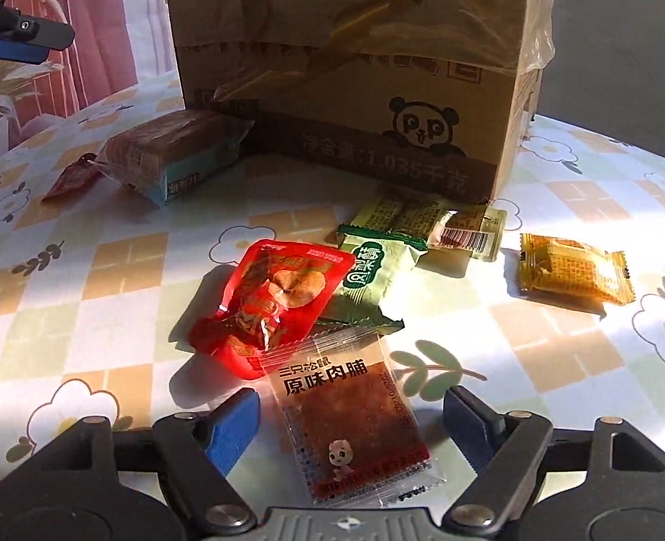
How far is the spot at (11, 360) to the spot at (109, 98), in metres?
Answer: ~0.523 meters
What's the distance from my viewpoint to the spot at (645, 69), in metres?
Answer: ~0.998 meters
Which lies at a shorter distance from the camera: the spot at (234, 66) or the spot at (482, 218)?
Answer: The spot at (482, 218)
Okay, how far behind the spot at (562, 278) does the spot at (21, 239) sit, in metres?
Answer: ~0.080 meters
Estimate, in the real 3D scene, the distance from the spot at (234, 66) to the spot at (482, 218). [metres]
Answer: ~0.221 meters
Camera distance of the spot at (11, 360), in metres?
Answer: ~0.185 meters
